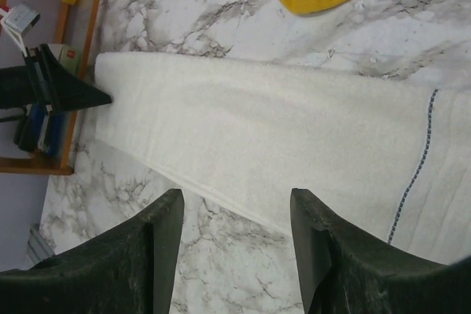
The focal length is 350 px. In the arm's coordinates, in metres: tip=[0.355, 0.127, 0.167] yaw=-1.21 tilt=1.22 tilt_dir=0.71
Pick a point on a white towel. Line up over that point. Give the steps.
White towel: pixel (425, 161)
Where the gripper would land: (380, 205)
Error right in the image ≈ 0.037 m
Error up in the image ≈ 0.029 m
Image right, in the arm's axes = (cos(yaw), sin(yaw)) = (cos(-1.21), sin(-1.21)) = (0.353, -0.936)
Image up, in the arm's axes = (-sin(yaw), cos(yaw)) = (0.936, 0.353)
Move = error right × image right + error up × image up = 0.037 × (0.353, -0.936) + 0.029 × (0.936, 0.353) = (0.040, -0.024) m
New position = tip + move = (0.355, 0.127) + (0.040, -0.024) = (0.395, 0.103) m
Distance to move = √(0.040² + (-0.024)²) = 0.047 m
Lined up to begin with (within 0.02 m)? 0.047 ≥ 0.02, so no
